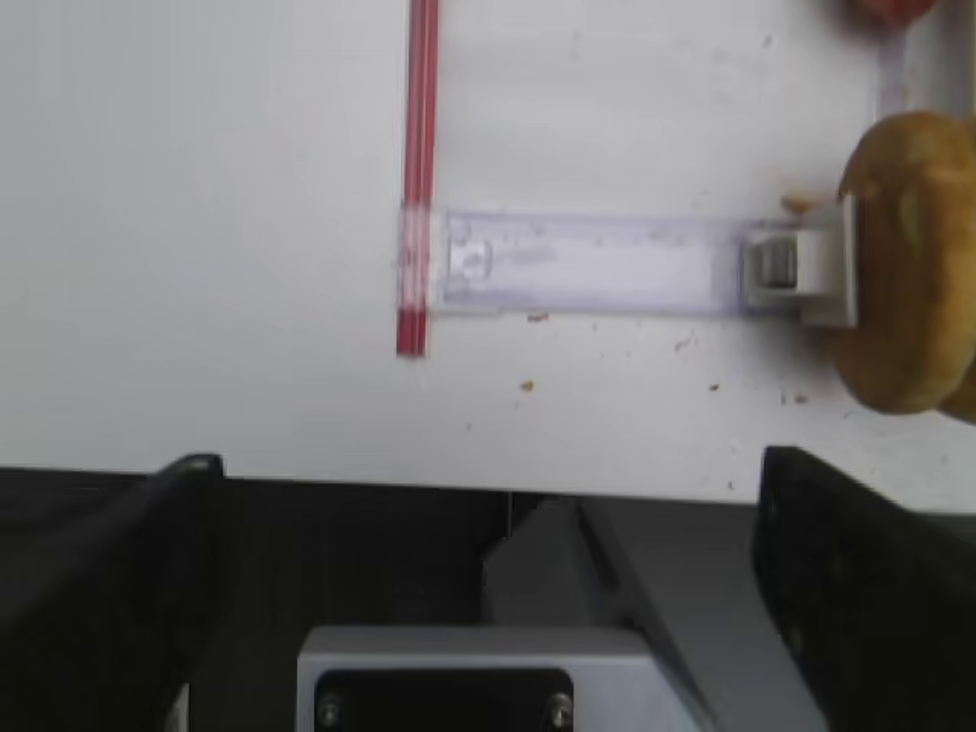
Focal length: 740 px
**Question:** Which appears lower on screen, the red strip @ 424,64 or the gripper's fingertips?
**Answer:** the gripper's fingertips

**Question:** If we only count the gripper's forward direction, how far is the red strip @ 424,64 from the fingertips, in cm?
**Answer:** 18.0

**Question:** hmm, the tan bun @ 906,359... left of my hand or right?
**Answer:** right

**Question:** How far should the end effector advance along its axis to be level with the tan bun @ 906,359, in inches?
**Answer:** 3.0

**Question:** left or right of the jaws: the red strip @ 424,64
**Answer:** left

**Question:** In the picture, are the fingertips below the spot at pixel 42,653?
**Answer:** no

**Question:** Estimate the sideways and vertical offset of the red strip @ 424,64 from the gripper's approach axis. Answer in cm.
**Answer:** 2.2 left, then 6.1 up

